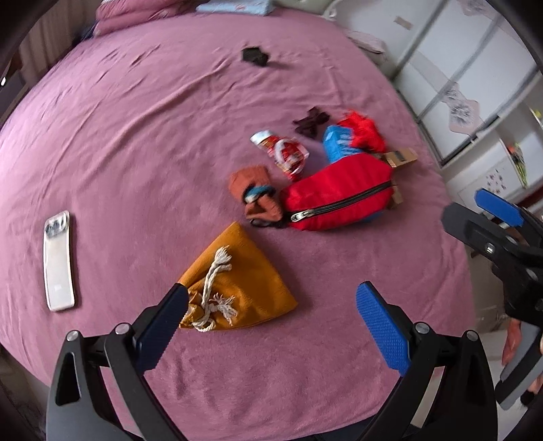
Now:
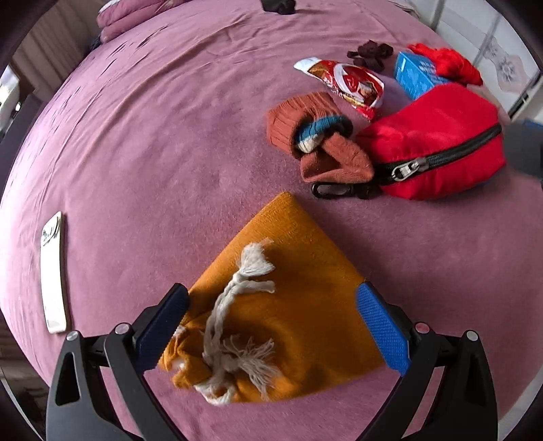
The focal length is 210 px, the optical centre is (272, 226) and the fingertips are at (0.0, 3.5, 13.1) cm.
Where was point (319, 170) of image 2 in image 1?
[254, 212]
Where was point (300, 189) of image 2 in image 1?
[244, 221]
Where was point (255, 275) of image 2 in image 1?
[222, 260]
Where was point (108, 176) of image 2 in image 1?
[119, 194]
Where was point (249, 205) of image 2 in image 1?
[217, 227]
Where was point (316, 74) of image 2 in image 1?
[263, 147]
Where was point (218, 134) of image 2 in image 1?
[200, 180]
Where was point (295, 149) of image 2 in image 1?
[243, 200]
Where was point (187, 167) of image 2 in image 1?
[180, 199]
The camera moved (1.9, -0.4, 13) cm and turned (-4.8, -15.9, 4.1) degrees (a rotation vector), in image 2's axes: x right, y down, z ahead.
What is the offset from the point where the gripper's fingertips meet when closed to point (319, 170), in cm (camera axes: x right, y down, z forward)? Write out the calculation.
Same point in image 1: (254, 212)
Lens distortion: too large to triangulate
Estimated depth ≈ 13.6 cm
Right of the camera ≈ 3.2 cm
Down from the camera ≈ -3.8 cm
Offset = (right, down, depth) - fingertips = (3.2, -3.8, 13.6) - (0.0, 3.5, 13.1) = (3.2, -7.3, 0.5) cm
Between the fingers? no
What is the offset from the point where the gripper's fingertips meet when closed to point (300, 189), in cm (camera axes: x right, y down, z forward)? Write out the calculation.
Same point in image 1: (244, 221)
Lens distortion: small
With the camera's turn undone = (244, 221) rotated by (4.8, 15.9, -4.1) degrees = (302, 203)
Shift in y = 203 - 189 = 14 px
Pixels from centre = 203 - 226 = -23 px
Depth = (focal length × move down - pixels from centre × move ahead) / shift = (210 × (-0.4) - (-23) × 13) / 14 = (-84 - (-299)) / 14 = 215 / 14 = 15.4 cm
Right of the camera = (x - centre x) × depth / focal length = (300 - 272) × 15.4 / 210 = 2.1 cm
Down from the camera = (y - centre y) × depth / focal length = (189 - 226) × 15.4 / 210 = -2.7 cm
Offset = (right, down, depth) - fingertips = (2.1, -2.7, 15.4) - (0.0, 3.5, 13.1) = (2.1, -6.2, 2.3) cm
Between the fingers? no
